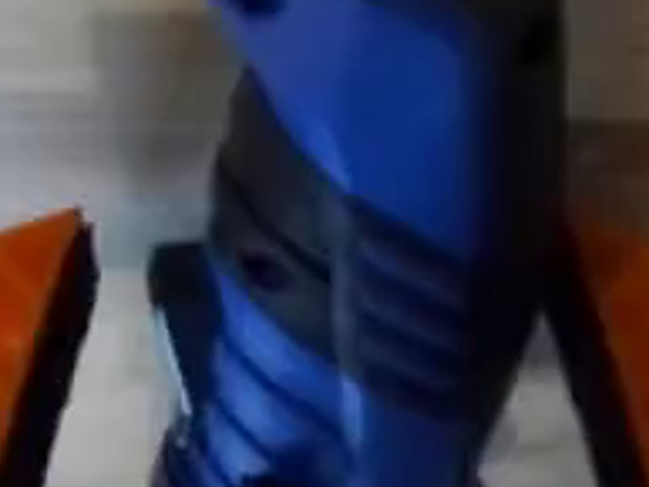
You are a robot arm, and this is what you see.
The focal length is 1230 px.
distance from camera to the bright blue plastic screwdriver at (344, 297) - 17.7 cm
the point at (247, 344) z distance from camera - 18.7 cm
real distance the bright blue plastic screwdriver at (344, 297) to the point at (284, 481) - 3.8 cm
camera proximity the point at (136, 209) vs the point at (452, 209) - The point at (452, 209)
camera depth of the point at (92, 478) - 24.6 cm
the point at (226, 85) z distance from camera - 18.4 cm
